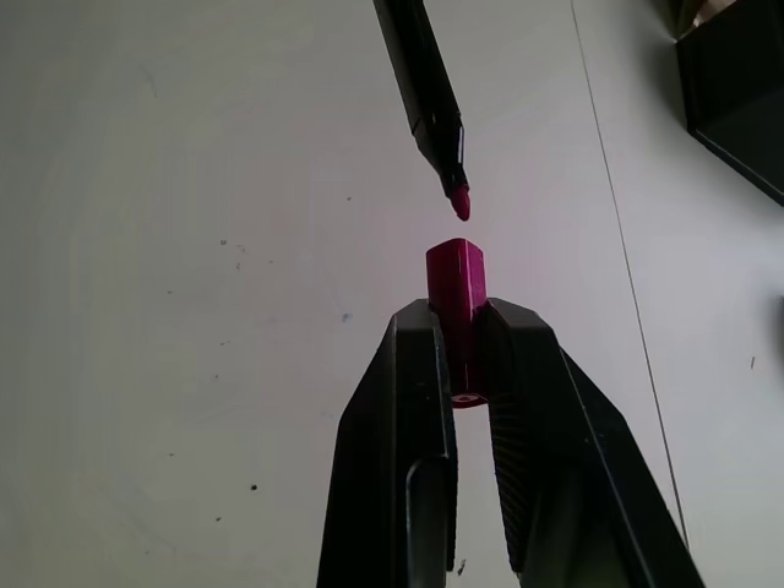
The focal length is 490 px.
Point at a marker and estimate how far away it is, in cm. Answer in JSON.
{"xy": [422, 92], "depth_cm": 10.1}
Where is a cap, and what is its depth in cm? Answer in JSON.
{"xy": [457, 287], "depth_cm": 9.7}
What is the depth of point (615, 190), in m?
0.316
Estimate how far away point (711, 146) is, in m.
0.382
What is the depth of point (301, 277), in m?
0.186
